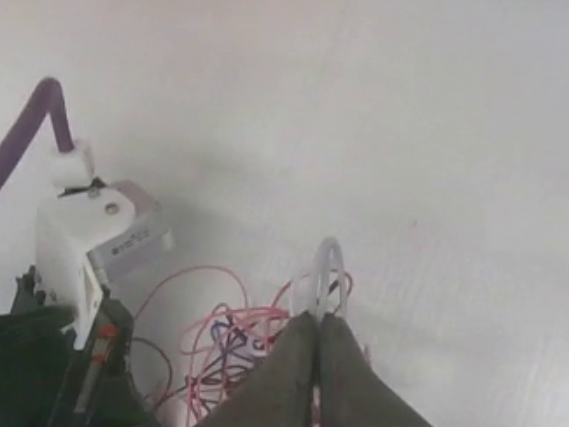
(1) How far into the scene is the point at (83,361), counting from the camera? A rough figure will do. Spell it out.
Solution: three hundred twenty millimetres
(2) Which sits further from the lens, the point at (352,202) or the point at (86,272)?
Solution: the point at (352,202)
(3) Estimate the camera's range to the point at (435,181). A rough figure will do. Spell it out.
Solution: four hundred eight millimetres
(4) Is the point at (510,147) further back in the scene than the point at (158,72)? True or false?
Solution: false
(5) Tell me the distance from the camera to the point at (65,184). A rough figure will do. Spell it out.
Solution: three hundred thirty-three millimetres
